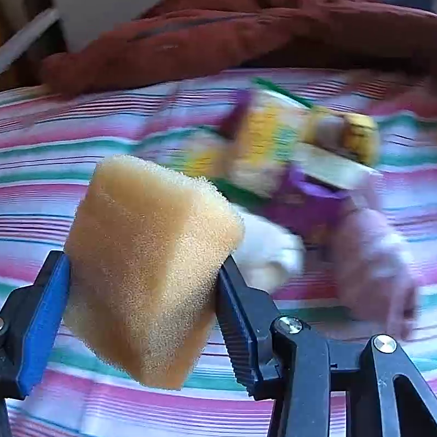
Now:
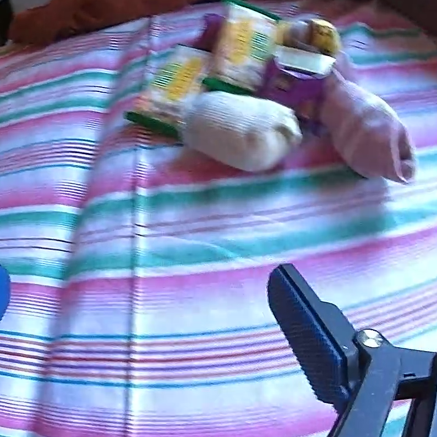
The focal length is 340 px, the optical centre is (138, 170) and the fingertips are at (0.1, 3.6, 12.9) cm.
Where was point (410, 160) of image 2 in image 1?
[413, 318]
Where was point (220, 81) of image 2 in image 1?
[231, 185]
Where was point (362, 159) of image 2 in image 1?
[363, 308]
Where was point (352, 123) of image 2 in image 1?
[357, 267]
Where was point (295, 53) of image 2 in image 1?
[321, 157]
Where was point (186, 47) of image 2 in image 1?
[207, 129]
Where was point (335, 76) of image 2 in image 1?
[352, 202]
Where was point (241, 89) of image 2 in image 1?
[254, 196]
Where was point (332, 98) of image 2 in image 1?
[343, 231]
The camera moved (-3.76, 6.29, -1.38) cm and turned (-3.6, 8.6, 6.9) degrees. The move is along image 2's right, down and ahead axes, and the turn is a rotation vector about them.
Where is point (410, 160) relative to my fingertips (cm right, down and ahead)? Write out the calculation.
Same point in image 1: (413, 318)
Lens distortion: too large to triangulate
Depth by eye ≈ 16.9 cm
Right of the camera ≈ 17.8 cm
Down from the camera ≈ -0.6 cm
From the fingertips = (right, down, depth) - fingertips = (17.8, -0.6, 16.9) - (0.1, 3.6, 12.9) = (17.7, -4.2, 4.0) cm
Would closing now pinch that exact spot? no
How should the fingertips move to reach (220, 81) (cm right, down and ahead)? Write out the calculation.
Same point in image 1: (231, 185)
Lens distortion: small
With the camera's turn undone = (231, 185) rotated by (3.6, -8.6, -6.9) degrees = (178, 156)
Shift in y = 156 - 81 = 75 px
Pixels from centre = 156 - 170 = -14 px
Depth = (focal length × move down - pixels from centre × move ahead) / shift = (340 × 6.29 - (-14) × (-1.38)) / 75 = (2138.6 - 19.32) / 75 = 2119.28 / 75 = 28.3 cm
Right of the camera ≈ 7.2 cm
Down from the camera ≈ -7.7 cm
From the fingertips = (right, down, depth) - fingertips = (7.2, -7.7, 28.3) - (0.1, 3.6, 12.9) = (7.1, -11.3, 15.4) cm
Would closing now pinch that exact spot? no
